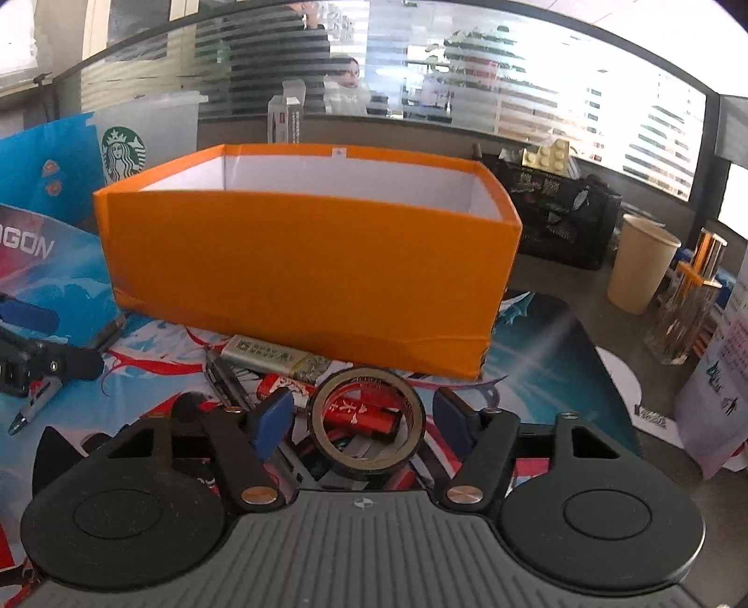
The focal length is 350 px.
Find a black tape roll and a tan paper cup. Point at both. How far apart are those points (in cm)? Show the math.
Black tape roll: at (354, 467), depth ≈ 13.0 cm
Tan paper cup: at (648, 248), depth ≈ 25.6 cm
Gap across the image ≈ 31.5 cm
Depth gap = 25.6 - 13.0 = 12.6 cm
Straight-line distance = √(gap across the image² + depth gap²) = √(31.5² + 12.6²) = 33.9 cm
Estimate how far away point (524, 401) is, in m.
0.19
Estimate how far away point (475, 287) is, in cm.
17.1
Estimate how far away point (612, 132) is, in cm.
36.2
